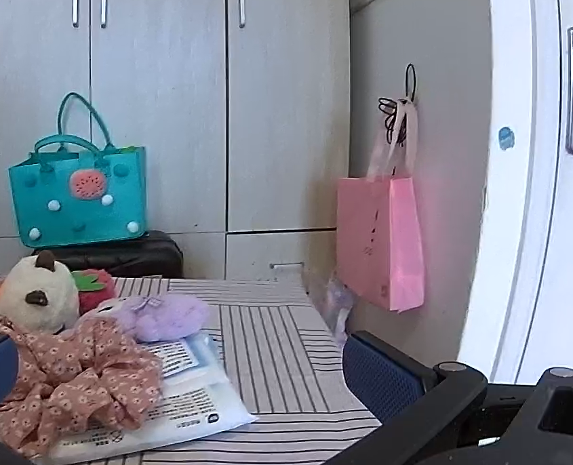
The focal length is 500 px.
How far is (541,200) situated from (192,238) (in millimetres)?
890

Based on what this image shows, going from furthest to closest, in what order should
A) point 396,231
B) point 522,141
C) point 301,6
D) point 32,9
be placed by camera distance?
point 301,6
point 32,9
point 396,231
point 522,141

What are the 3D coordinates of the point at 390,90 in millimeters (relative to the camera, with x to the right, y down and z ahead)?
(261, -338, 1182)

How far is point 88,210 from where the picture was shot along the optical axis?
107.2 centimetres

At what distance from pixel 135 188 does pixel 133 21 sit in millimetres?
446

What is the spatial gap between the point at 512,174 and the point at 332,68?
69.9cm

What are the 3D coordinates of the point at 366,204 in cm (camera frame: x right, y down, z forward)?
(18.0, -6.2, 112.5)

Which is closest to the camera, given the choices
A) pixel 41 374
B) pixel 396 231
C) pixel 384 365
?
pixel 384 365

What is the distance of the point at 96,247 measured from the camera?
1096 mm

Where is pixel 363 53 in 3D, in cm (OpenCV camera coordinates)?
(22.9, -49.1, 134.7)

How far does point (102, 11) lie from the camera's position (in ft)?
3.724

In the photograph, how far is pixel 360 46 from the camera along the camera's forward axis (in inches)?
53.51

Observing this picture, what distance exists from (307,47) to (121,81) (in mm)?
506

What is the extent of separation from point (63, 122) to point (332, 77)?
73.0cm

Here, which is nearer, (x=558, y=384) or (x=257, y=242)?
(x=558, y=384)

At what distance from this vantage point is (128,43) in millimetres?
1175

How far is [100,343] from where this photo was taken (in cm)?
29.7

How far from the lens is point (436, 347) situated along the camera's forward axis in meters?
0.949

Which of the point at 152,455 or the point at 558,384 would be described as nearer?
the point at 558,384

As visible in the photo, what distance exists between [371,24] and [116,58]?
2.239 ft

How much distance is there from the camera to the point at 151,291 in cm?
54.7

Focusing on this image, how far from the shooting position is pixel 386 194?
3.283ft

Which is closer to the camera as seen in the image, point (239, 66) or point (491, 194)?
point (491, 194)
